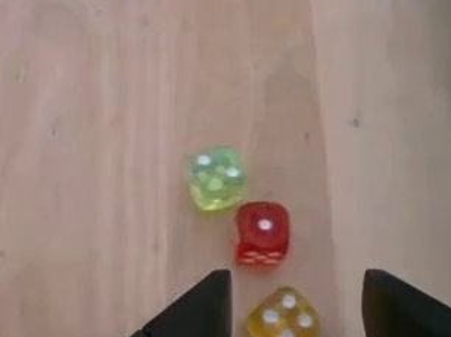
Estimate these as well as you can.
Question: What's the depth of the green die at (215,167) in this frame in centimeters? Tell me briefly.
Answer: Maybe 13 cm.

Question: What's the depth of the yellow die at (282,324) in this frame in centimeters? Tell me briefly.
Answer: Maybe 12 cm.

Question: Tell me if the green die at (215,167) would slide into a 3 cm opening without touching the sides.
Answer: yes

